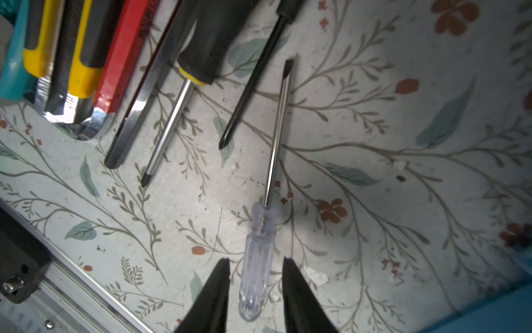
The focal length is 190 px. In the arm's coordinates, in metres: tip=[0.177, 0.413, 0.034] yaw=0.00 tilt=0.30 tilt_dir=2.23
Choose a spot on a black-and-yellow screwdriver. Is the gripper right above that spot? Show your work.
Black-and-yellow screwdriver: pixel (222, 15)
Spot straight below the gripper: (261, 237)
Gap right in the picture ≈ -0.013 m
Gap up in the picture ≈ 0.107 m
Picture right, in the arm's axes = (cos(yaw), sin(yaw)) = (cos(0.00), sin(0.00)) = (1.000, 0.000)
Picture up, in the arm's axes = (-sin(yaw), cos(yaw)) = (0.000, 1.000)
Move = gap right × picture right + gap up × picture up = -0.013 × (1.000, 0.000) + 0.107 × (0.000, 1.000) = (-0.013, 0.107) m
Target = tip + move = (0.177, 0.413) + (-0.013, 0.107) = (0.164, 0.520) m
Distance to move = √((-0.013)² + 0.107²) = 0.108 m
Lined up (within 0.02 m)? 0.108 ≥ 0.02, so no
